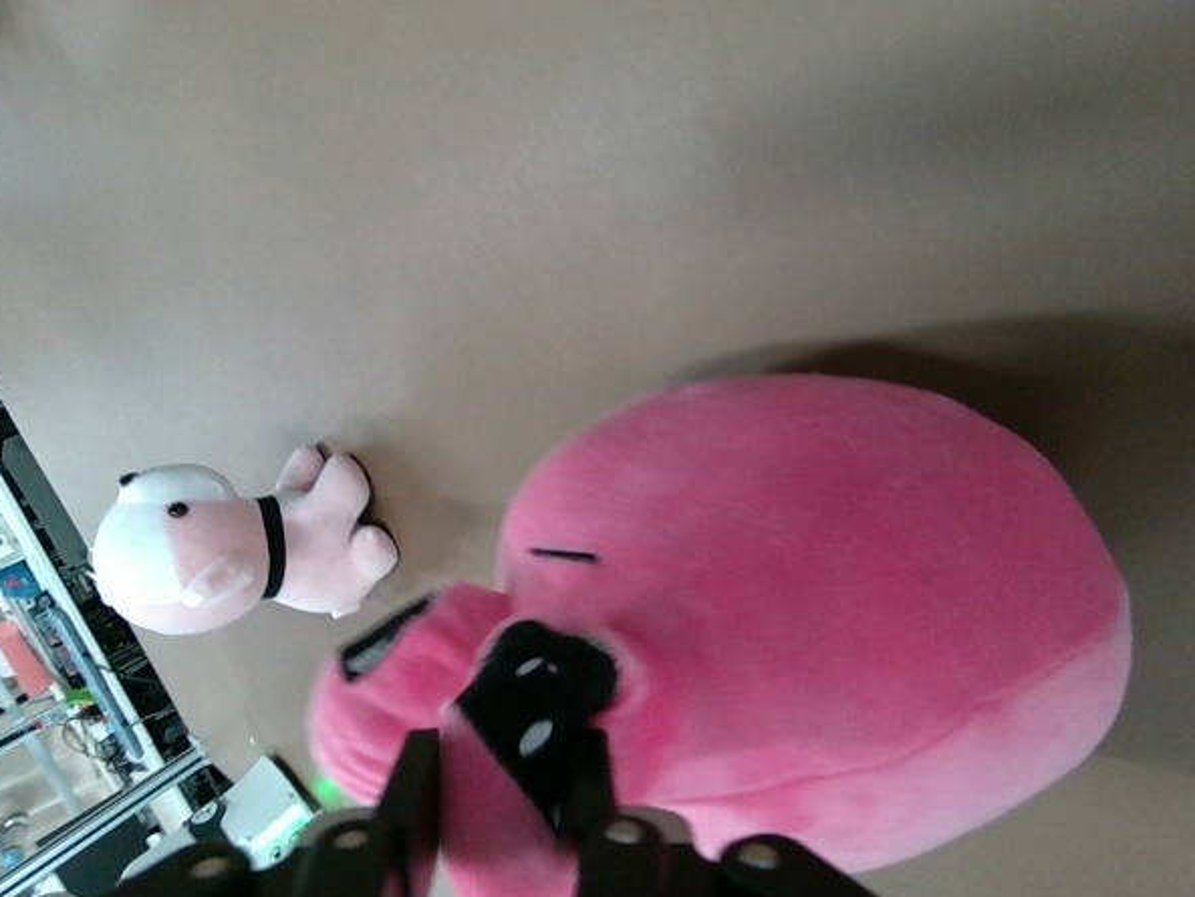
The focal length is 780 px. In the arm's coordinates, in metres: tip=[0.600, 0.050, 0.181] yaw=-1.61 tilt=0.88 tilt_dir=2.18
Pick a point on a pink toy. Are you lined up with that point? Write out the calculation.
Pink toy: pixel (835, 613)
Going straight down, the gripper lands at: (881, 441)
Offset right in the image ≈ 0.035 m (measured parallel to the ground, though from here the point appears left of the landing spot)
Offset up in the image ≈ 0.019 m (measured parallel to the ground, though from here the point appears below the landing spot)
Image right, in the arm's axes = (cos(yaw), sin(yaw)) = (cos(-1.61), sin(-1.61)) = (-0.039, -0.999)
Image up, in the arm's axes = (-sin(yaw), cos(yaw)) = (0.999, -0.039)
Move = offset right × image right + offset up × image up = 0.035 × (-0.039, -0.999) + 0.019 × (0.999, -0.039) = (0.018, -0.036) m
Target = tip + move = (0.600, 0.050) + (0.018, -0.036) = (0.618, 0.014) m
Distance to move = √(0.018² + (-0.036)²) = 0.040 m
Lined up (within 0.02 m)? 0.040 ≥ 0.02, so no
